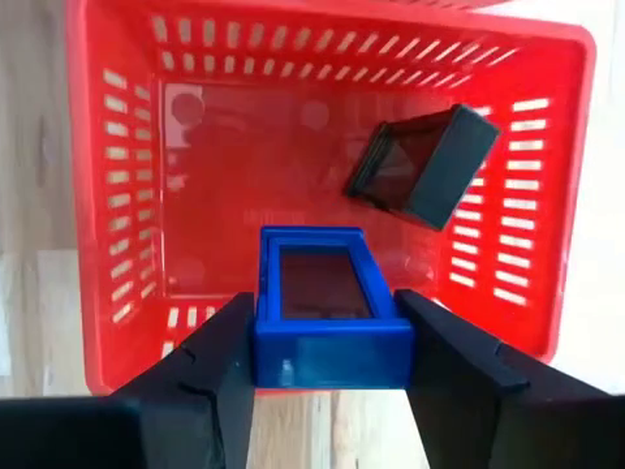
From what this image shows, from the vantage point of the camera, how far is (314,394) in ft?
0.638

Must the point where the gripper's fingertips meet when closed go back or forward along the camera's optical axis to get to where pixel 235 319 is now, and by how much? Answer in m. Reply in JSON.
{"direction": "back", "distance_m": 0.024}

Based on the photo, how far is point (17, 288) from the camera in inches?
6.16

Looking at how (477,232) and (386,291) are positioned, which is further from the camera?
(477,232)

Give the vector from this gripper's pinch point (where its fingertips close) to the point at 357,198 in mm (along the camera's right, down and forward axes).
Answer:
(13, -33, 65)

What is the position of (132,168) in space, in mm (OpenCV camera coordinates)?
(-58, -21, 133)

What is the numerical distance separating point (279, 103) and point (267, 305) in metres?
0.099

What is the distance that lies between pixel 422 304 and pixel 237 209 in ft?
0.311

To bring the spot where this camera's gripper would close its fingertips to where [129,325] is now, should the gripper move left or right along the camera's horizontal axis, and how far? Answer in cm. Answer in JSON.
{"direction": "left", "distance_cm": 6.3}

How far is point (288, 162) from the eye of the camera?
0.172 meters

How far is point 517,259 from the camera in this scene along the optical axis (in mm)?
160

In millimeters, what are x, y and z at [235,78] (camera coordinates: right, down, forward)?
(-30, -59, 159)

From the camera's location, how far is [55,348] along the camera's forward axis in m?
0.163

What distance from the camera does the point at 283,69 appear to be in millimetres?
152

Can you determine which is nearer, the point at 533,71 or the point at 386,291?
the point at 386,291

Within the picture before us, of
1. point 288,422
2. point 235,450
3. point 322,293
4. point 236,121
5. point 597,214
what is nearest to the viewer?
point 235,450

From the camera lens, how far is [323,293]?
106 mm

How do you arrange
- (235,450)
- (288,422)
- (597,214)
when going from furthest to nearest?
(597,214), (288,422), (235,450)

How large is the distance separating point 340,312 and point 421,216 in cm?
4.1

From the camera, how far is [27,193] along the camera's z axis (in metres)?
0.152

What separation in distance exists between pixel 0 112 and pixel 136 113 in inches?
2.24

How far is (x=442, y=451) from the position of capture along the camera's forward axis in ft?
0.262

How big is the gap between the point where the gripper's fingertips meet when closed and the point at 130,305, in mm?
68

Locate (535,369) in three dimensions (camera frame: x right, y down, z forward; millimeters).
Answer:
(35, 21, 68)

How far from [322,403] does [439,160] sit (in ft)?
0.422

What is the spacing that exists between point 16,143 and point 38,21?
0.146ft

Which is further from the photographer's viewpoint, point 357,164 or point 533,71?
point 357,164
